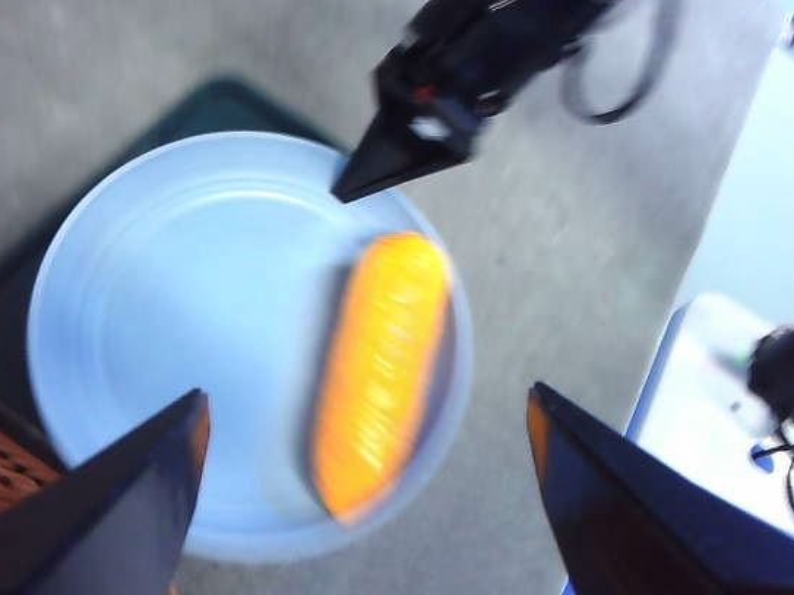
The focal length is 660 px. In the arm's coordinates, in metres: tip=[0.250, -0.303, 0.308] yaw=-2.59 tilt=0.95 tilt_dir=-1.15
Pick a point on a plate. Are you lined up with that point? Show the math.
Plate: pixel (186, 334)
Spot straight below the gripper: (282, 590)
Offset right in the image ≈ -0.063 m
Offset up in the image ≈ 0.111 m
Image right, in the arm's axes = (cos(yaw), sin(yaw)) = (cos(-2.59), sin(-2.59)) = (-0.852, -0.524)
Image up, in the arm's axes = (-sin(yaw), cos(yaw)) = (0.524, -0.852)
Move = offset right × image right + offset up × image up = -0.063 × (-0.852, -0.524) + 0.111 × (0.524, -0.852) = (0.112, -0.062) m
Goal = tip + move = (0.250, -0.303) + (0.112, -0.062) = (0.362, -0.365) m
Distance to move = √(0.112² + (-0.062)²) = 0.128 m
Lined up (within 0.02 m)? 0.128 ≥ 0.02, so no
